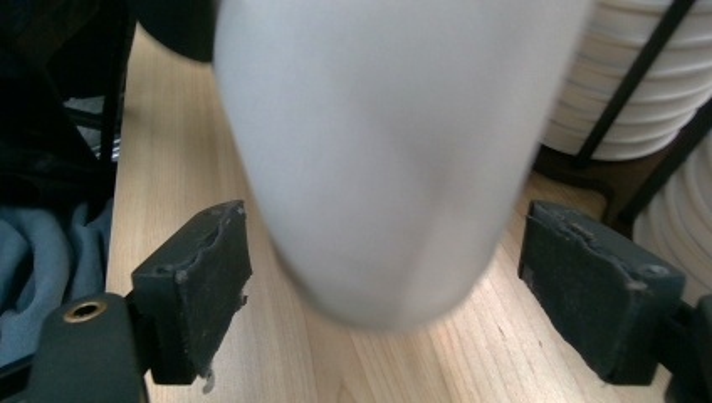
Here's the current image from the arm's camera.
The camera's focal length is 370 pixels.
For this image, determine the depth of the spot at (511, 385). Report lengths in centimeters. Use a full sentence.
The camera sees the spot at (511, 385) at a depth of 16.2 cm.
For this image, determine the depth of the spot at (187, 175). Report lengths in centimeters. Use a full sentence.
The camera sees the spot at (187, 175) at a depth of 26.2 cm.
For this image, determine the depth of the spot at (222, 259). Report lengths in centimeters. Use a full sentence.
The camera sees the spot at (222, 259) at a depth of 7.6 cm.
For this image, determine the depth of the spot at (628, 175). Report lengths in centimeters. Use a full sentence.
The camera sees the spot at (628, 175) at a depth of 19.4 cm.
